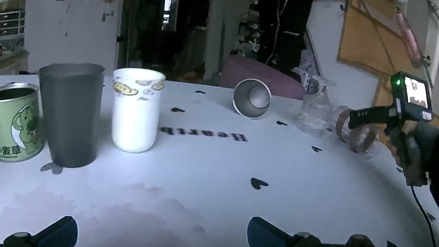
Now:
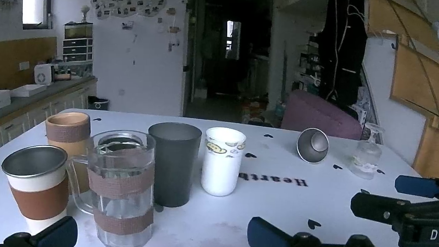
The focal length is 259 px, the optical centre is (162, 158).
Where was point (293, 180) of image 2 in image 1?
[229, 135]
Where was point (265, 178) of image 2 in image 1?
[195, 132]
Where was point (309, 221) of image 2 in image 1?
[252, 180]
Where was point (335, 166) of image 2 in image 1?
[279, 122]
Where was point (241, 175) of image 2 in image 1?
[164, 129]
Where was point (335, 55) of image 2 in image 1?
[276, 18]
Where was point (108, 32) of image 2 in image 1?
[41, 4]
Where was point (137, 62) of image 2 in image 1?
[70, 34]
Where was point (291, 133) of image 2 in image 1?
[227, 90]
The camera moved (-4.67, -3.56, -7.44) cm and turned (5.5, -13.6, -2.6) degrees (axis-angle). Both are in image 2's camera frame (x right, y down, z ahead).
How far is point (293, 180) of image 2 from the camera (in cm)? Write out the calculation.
Match in image 1: (229, 135)
Lens distortion: too large to triangulate
Depth ≈ 45.3 cm
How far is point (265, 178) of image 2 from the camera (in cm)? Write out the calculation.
Match in image 1: (195, 132)
Lens distortion: too large to triangulate
Depth ≈ 46.0 cm
